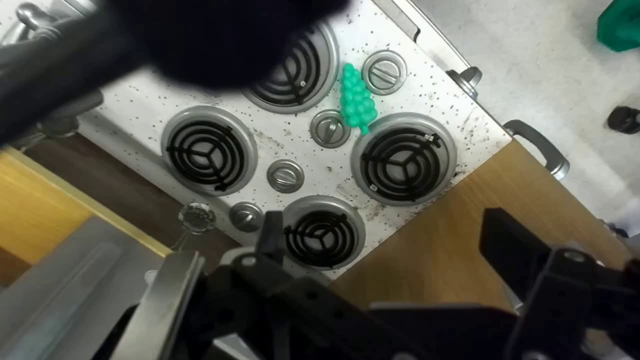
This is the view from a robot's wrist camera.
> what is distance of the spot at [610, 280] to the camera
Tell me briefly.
Depth: 11.2 cm.
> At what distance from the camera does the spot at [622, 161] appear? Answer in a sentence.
It's 105.3 cm away.
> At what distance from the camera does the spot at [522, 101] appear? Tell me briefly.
About 100.6 cm from the camera.
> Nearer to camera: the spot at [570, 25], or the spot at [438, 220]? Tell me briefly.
the spot at [438, 220]
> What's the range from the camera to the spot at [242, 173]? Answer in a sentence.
It's roughly 51.4 cm from the lens.
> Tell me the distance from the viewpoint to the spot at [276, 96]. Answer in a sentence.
The camera is 46.1 cm from the spot at [276, 96].
